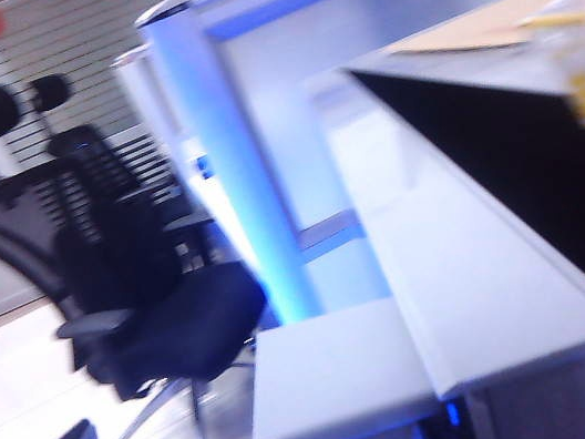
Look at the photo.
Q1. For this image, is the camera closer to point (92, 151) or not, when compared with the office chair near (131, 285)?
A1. No.

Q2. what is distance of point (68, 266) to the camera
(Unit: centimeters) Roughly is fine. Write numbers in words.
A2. One hundred thirty-seven centimetres.

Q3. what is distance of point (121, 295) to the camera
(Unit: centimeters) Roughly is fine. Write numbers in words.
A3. One hundred forty-six centimetres.

